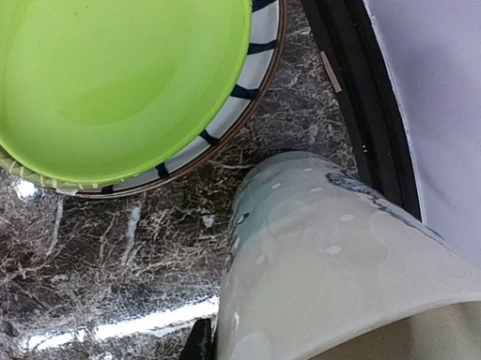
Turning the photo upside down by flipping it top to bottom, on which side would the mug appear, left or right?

right

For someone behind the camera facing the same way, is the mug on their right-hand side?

yes

